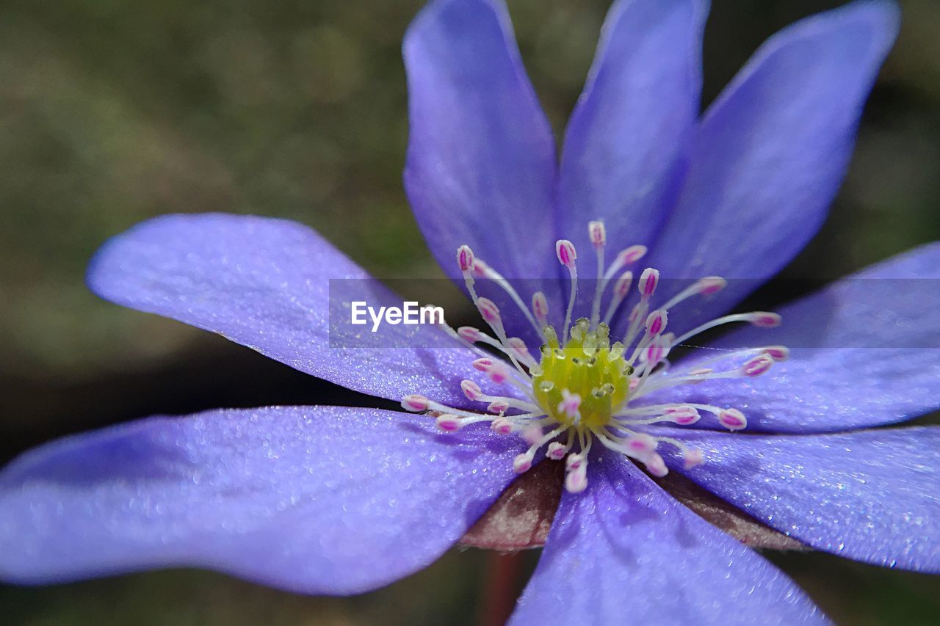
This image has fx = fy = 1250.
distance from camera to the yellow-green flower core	43mm
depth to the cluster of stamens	43mm
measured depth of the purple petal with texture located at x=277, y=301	42mm
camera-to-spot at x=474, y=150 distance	44mm
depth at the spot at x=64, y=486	35mm
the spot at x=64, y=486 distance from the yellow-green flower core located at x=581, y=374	17mm
